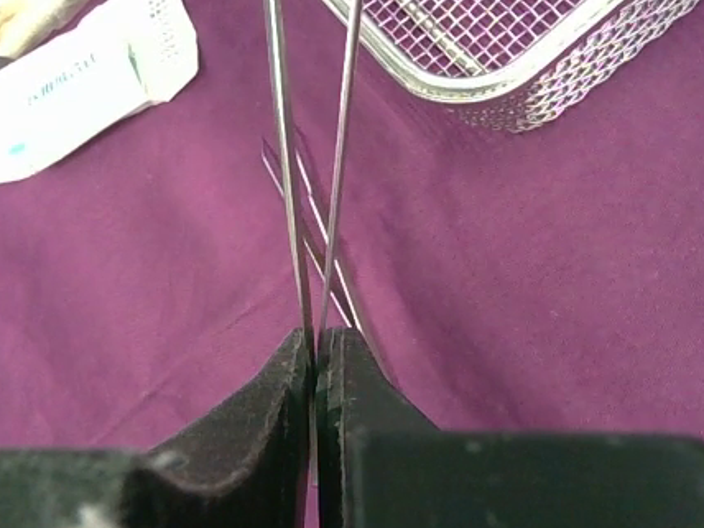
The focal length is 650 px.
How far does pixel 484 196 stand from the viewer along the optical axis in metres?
0.220

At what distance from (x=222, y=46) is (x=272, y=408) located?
0.210 metres

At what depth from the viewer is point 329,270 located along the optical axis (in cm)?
21.6

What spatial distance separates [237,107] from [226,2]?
1.83 inches

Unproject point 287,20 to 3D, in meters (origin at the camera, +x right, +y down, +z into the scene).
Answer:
(-0.026, -0.097, 0.257)

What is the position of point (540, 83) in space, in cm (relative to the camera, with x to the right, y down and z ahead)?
(4.9, -4.7, 16.8)

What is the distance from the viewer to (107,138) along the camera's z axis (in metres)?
0.284

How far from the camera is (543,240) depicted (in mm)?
212

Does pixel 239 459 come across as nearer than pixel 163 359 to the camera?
Yes

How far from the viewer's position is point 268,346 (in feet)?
0.801

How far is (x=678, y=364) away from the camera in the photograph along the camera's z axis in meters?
0.194

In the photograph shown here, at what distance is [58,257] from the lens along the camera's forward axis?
0.939ft

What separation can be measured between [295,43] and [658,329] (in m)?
0.168

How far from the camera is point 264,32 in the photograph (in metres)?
0.260

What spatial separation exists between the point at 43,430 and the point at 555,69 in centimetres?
24.9

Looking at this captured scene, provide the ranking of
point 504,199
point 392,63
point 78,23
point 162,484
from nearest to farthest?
point 162,484, point 392,63, point 504,199, point 78,23

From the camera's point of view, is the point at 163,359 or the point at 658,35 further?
the point at 163,359

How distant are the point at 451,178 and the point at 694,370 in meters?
0.097

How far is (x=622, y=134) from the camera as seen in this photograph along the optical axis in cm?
20.8

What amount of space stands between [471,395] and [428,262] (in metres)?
0.047

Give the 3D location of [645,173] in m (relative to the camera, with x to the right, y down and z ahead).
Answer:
(0.093, -0.029, 0.204)

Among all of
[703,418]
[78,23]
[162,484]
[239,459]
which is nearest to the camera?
[162,484]

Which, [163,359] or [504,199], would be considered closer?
[504,199]
